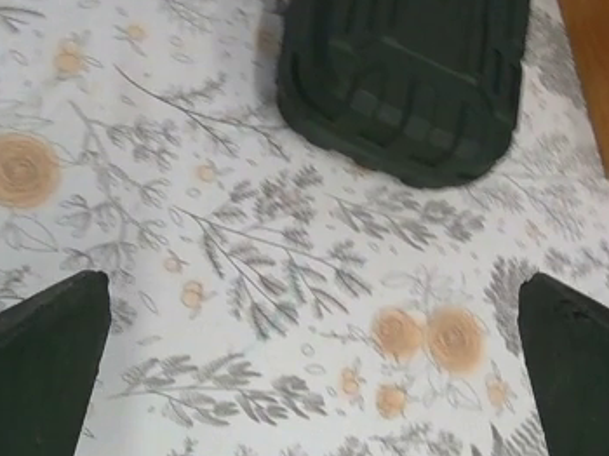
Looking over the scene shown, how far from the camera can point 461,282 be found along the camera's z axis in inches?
16.48

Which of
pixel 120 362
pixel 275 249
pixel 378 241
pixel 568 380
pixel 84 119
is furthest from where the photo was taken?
pixel 378 241

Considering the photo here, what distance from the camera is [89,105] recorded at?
357 mm

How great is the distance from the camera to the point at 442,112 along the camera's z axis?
361 millimetres

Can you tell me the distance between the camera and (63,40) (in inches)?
14.18

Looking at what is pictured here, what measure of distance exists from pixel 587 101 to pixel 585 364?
441 mm

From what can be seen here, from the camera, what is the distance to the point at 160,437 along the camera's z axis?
1.085 ft

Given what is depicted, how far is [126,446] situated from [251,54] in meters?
0.23

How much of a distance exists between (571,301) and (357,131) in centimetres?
25.1

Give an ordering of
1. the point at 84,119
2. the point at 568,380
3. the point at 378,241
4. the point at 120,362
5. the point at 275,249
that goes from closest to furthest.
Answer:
the point at 568,380 < the point at 120,362 < the point at 84,119 < the point at 275,249 < the point at 378,241

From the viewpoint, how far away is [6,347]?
10.5 centimetres

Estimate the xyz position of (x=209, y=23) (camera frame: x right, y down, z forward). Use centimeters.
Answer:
(-5.6, -12.1, 39.6)

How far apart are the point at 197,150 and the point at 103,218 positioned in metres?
0.06

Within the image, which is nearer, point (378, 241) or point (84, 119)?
point (84, 119)

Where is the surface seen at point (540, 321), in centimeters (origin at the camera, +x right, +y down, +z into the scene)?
(4.7, 1.9, 13.5)

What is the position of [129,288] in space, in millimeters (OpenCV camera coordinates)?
(-87, 30, 342)

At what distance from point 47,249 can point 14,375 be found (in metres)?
0.24

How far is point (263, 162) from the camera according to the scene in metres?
0.39

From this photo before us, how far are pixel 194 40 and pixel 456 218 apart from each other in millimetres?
195

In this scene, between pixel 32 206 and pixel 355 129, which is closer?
pixel 32 206

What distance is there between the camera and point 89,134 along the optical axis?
1.159 ft

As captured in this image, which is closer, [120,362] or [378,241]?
[120,362]

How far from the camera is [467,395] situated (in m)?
0.40
